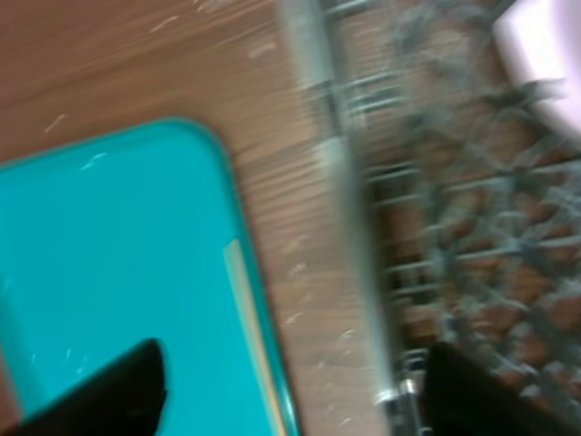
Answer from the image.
Looking through the camera, the point at (x=446, y=229) is about 29.3 centimetres away.
The point at (x=312, y=294) has a depth from the camera of 34.2 centimetres.
The distance from the camera to the point at (x=160, y=259) comes out to 37.1 centimetres.
From the lens, the point at (x=59, y=56) is about 35.4 centimetres away.
Along the camera's viewing axis, the point at (x=577, y=225) is 27.1 centimetres out.
Between the point at (x=498, y=199) and the point at (x=134, y=354), the one lying at greater depth is the point at (x=498, y=199).
The distance separating the point at (x=160, y=259) and the point at (x=312, y=294) is roughly 14.7 centimetres.
